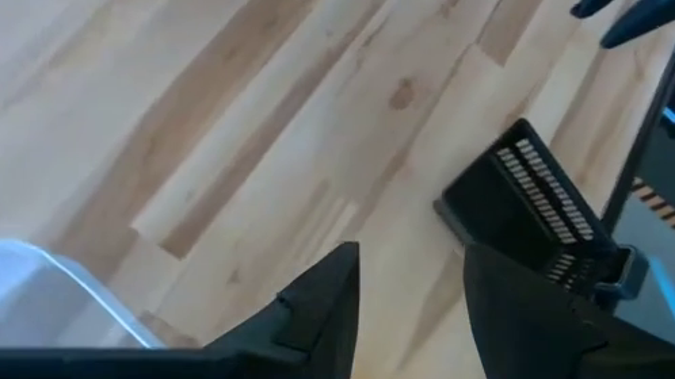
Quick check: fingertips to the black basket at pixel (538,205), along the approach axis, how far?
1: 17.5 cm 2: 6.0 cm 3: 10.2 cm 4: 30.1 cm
4: 30.1 cm
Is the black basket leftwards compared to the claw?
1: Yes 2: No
2: No
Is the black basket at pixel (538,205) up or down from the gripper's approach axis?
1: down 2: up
1: down
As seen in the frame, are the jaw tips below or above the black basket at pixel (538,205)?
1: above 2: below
2: below
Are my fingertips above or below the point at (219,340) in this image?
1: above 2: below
1: above
